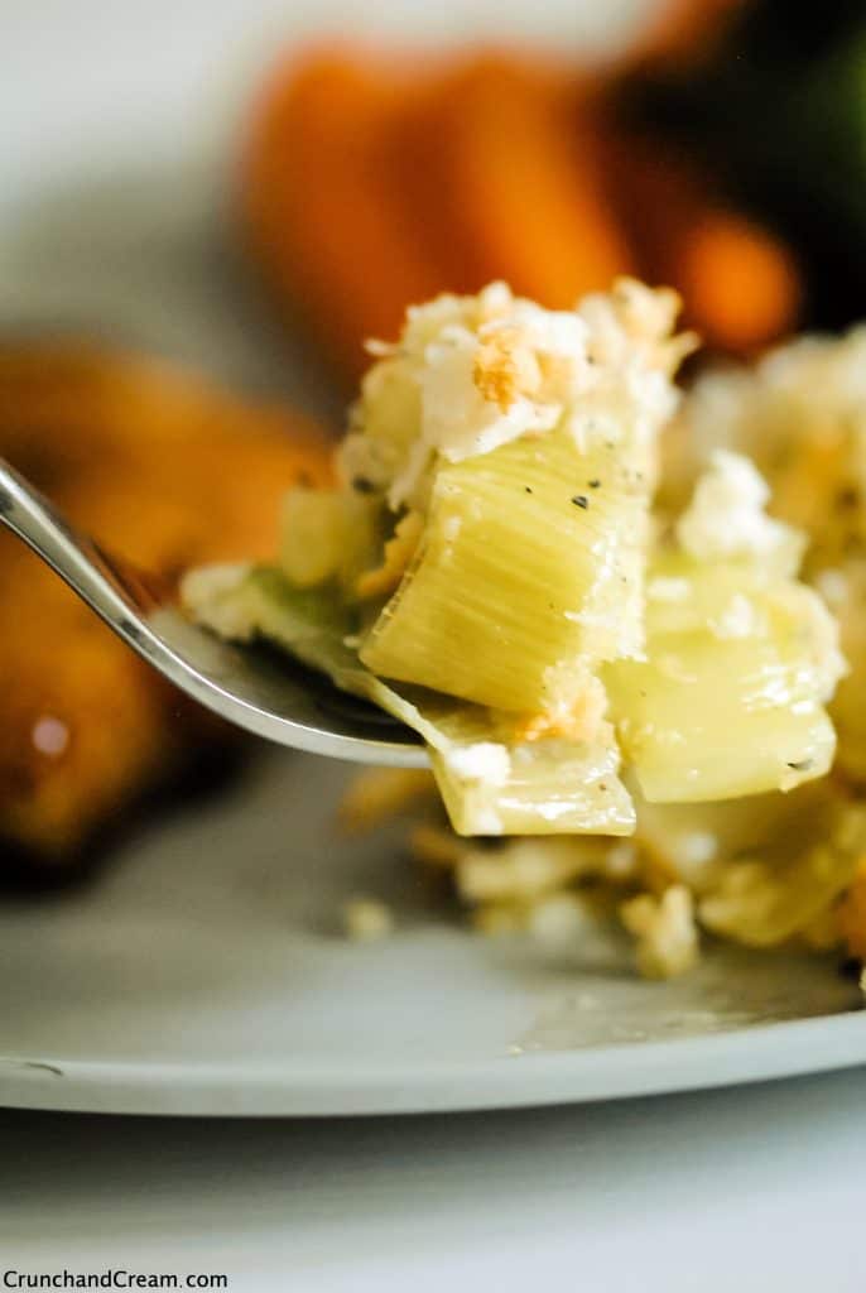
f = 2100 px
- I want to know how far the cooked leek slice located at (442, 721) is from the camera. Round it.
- 18 centimetres from the camera.
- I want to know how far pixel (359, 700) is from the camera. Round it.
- 19 centimetres from the camera.
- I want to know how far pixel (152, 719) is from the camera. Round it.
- 23 centimetres from the camera.
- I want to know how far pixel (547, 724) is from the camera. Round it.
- 17 centimetres from the camera.
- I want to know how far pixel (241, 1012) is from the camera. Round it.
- 19 centimetres from the camera.
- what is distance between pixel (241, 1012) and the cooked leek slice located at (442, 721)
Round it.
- About 3 centimetres apart.
